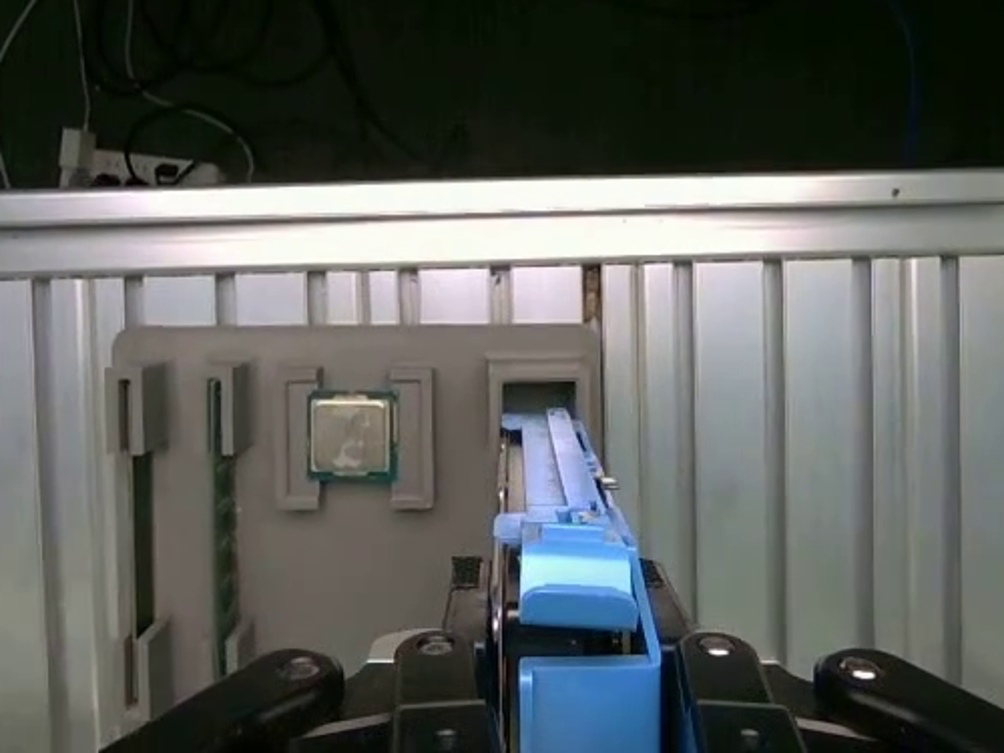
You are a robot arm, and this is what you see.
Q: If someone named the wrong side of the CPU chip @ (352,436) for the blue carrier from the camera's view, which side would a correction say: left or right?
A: Right
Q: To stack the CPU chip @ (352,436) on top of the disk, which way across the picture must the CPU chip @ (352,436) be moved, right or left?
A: Right
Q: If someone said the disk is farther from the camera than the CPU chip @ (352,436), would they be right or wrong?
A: Wrong
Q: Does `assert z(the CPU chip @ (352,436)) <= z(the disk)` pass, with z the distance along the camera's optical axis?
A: No
